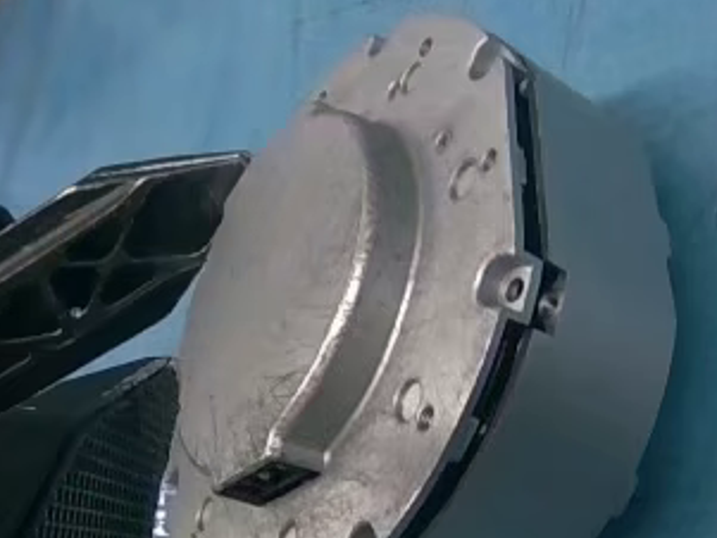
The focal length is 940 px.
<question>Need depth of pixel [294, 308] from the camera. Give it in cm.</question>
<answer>13.1</answer>
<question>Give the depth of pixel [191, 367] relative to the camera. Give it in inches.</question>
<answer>5.9</answer>
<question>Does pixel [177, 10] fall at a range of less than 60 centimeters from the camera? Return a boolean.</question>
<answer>true</answer>
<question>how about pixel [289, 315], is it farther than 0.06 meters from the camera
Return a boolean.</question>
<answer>true</answer>
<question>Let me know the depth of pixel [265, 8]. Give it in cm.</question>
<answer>32.5</answer>
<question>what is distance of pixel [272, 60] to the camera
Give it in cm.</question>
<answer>30.6</answer>
